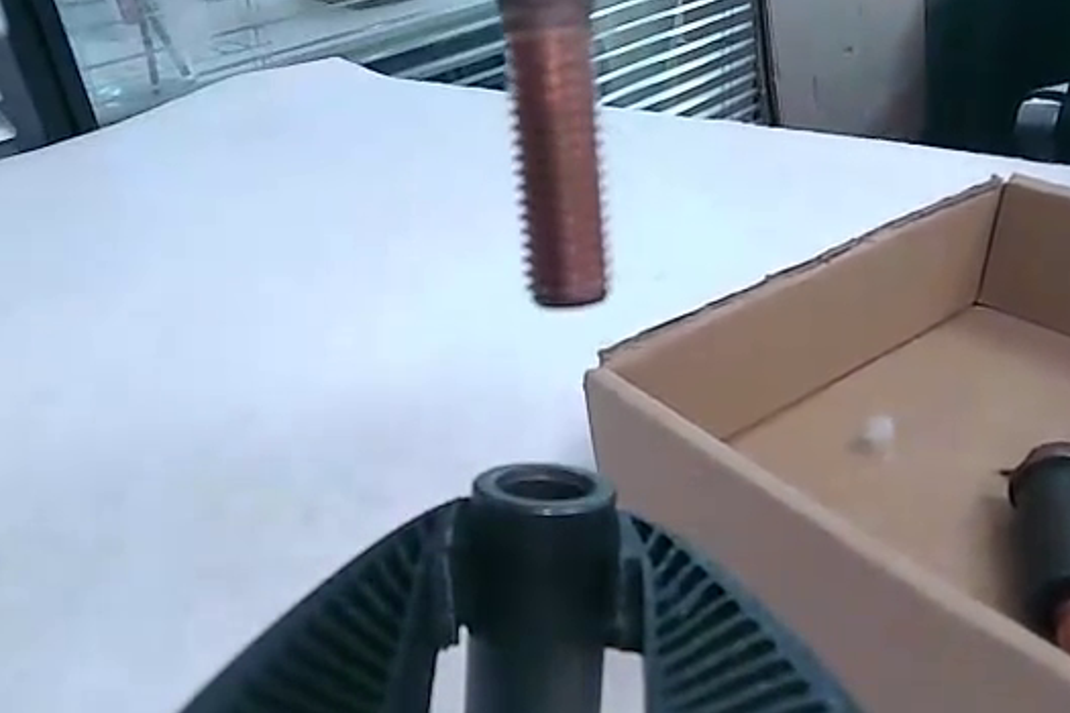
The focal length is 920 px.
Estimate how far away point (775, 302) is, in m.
0.24
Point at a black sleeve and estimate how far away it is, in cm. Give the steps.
Location: (539, 608)
Edge pixels: (457, 614), (618, 614)
Size in the image = 618 − 457 = 161 px
Actual size ≈ 2.1 cm
Distance = focal length × actual size / size in the image = 920 × 2.1 / 161 = 12.0 cm
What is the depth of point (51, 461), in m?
0.30
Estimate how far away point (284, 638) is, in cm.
9.7
